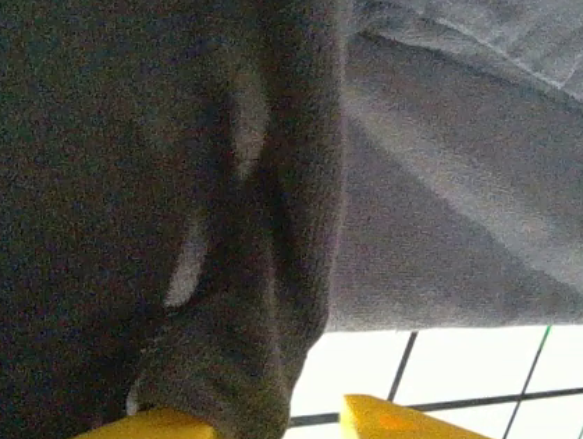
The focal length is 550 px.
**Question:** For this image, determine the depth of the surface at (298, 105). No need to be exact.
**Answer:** ~10 cm.

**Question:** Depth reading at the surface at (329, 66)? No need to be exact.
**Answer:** ~10 cm.

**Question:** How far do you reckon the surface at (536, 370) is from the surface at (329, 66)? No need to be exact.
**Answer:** ~21 cm.

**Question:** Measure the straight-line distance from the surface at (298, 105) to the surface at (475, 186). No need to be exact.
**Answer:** ~8 cm.

